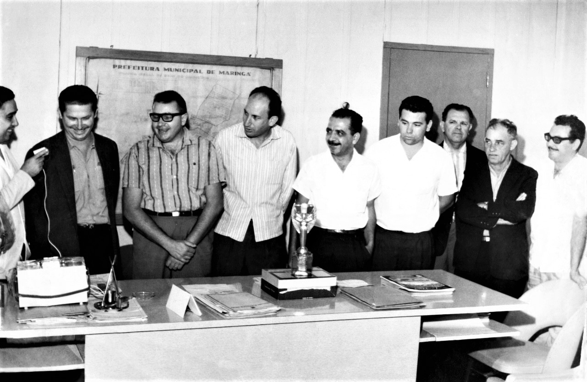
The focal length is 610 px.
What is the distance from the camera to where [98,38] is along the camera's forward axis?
3740 mm

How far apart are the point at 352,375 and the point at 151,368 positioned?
2.68 feet

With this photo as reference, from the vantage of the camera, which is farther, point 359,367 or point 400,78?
point 400,78

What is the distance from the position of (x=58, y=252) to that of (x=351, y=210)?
166cm

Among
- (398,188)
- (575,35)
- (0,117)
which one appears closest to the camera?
(0,117)

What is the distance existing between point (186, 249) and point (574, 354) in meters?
2.01

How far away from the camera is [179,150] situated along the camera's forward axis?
11.5ft

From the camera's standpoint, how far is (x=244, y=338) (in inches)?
90.5

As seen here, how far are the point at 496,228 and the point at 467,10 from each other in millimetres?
1663

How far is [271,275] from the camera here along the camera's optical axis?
262cm

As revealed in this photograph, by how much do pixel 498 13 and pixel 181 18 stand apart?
2.36m

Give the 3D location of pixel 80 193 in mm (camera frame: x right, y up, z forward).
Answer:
(-1151, -16, 3289)

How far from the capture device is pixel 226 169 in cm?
368

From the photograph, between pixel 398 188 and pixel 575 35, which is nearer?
pixel 398 188

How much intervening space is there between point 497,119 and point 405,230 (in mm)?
1359

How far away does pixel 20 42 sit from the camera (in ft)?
11.8

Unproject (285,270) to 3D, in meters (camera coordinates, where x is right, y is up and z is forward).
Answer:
(-0.04, -0.36, 2.75)

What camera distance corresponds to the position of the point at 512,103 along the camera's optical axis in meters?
4.61

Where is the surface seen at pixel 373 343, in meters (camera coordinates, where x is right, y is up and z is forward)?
(0.33, -0.63, 2.48)

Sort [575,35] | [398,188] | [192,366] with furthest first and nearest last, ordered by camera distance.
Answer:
[575,35]
[398,188]
[192,366]

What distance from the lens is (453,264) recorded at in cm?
418

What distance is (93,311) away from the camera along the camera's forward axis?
2.22 m
